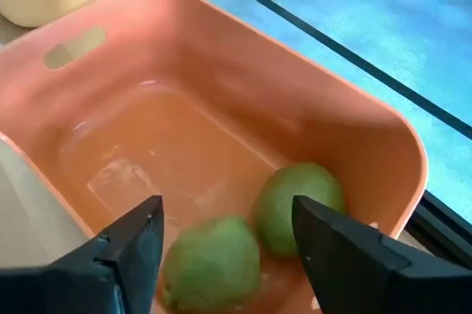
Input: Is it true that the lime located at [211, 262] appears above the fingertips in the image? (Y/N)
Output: N.
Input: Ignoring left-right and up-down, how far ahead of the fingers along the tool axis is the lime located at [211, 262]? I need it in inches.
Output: Approx. 0.9 inches.
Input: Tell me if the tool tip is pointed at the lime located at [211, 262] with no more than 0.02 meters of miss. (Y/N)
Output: N.
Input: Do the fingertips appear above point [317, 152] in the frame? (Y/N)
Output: N.
